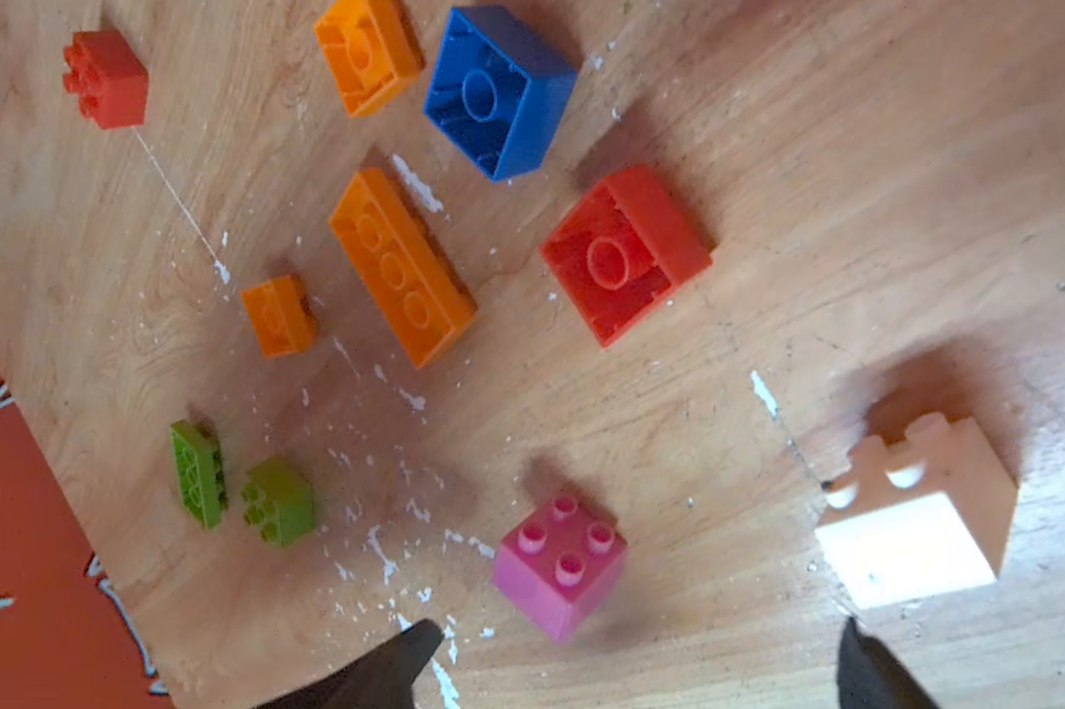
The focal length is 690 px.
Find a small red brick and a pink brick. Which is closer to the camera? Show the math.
Small red brick: pixel (101, 79), depth ≈ 33.1 cm
Pink brick: pixel (562, 565), depth ≈ 22.5 cm
Depths: 22.5 < 33.1
Closer: pink brick
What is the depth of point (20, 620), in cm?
70.2
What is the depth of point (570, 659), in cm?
27.7
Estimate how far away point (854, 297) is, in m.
0.166
